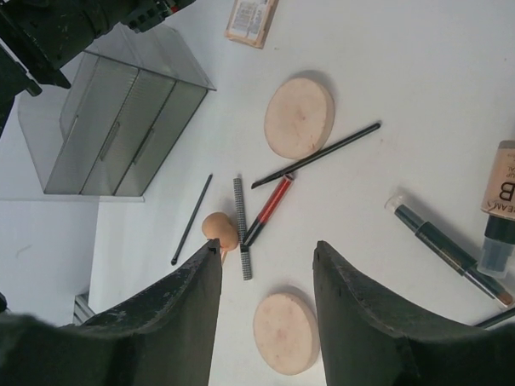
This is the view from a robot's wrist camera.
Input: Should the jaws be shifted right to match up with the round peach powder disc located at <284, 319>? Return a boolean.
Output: true
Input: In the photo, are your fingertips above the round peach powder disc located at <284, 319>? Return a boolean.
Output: true
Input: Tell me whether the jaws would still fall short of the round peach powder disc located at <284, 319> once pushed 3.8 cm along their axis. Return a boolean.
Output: true
